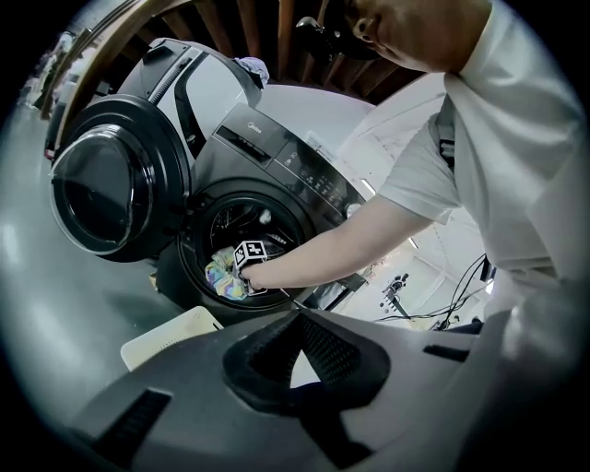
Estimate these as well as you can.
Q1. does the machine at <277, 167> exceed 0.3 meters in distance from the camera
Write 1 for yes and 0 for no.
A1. 1

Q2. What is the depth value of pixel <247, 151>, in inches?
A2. approximately 13.3 inches

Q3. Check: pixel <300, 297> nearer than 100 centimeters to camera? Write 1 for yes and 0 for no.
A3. 1

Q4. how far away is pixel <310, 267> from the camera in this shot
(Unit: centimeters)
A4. approximately 27.5 centimeters

